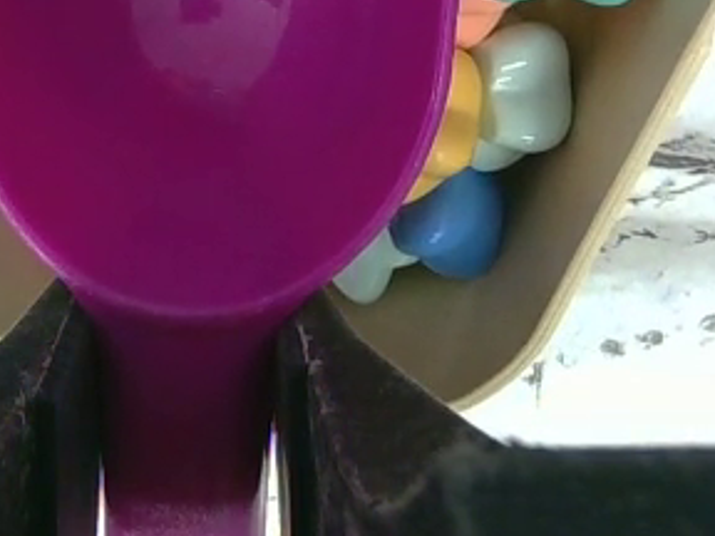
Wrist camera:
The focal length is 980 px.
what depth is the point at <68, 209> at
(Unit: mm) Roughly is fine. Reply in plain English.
Its depth is about 119 mm.
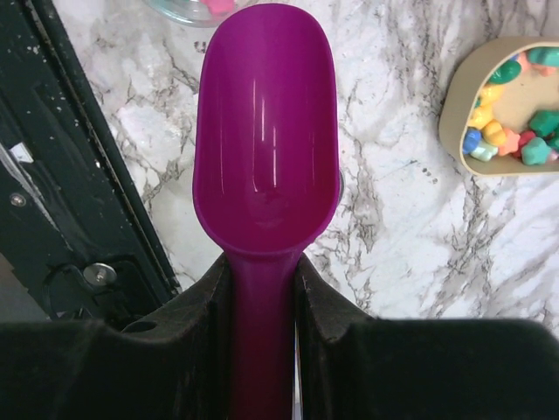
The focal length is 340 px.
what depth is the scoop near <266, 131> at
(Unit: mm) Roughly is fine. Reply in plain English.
Its depth is about 150 mm.
